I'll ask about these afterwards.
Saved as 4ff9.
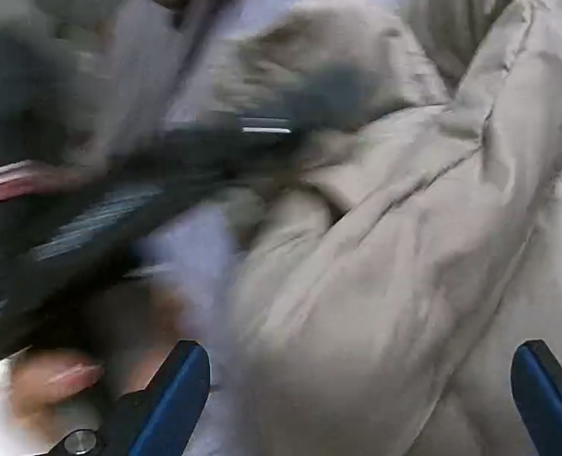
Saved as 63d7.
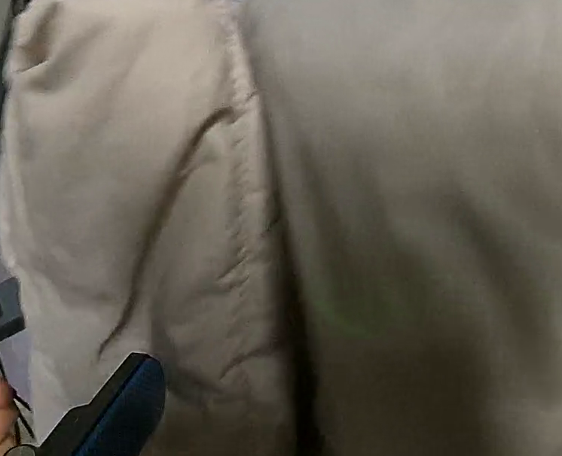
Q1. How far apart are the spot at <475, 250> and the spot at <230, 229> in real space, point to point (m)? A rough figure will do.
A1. 0.06 metres

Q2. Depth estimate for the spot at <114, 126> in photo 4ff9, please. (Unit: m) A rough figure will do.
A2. 1.31 metres

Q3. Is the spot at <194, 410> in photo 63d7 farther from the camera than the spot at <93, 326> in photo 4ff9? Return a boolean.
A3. False

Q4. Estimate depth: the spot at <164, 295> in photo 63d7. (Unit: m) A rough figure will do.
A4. 0.12 metres

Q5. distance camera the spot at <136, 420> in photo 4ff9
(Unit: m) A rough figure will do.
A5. 0.08 metres

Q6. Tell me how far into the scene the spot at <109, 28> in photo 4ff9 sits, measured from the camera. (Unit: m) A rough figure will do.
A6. 1.77 metres

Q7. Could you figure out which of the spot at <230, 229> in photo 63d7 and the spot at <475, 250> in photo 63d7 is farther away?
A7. The spot at <230, 229> in photo 63d7

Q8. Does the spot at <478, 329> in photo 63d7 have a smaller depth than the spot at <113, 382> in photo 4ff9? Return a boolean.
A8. True

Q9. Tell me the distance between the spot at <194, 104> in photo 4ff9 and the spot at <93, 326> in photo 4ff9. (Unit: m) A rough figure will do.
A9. 0.70 metres

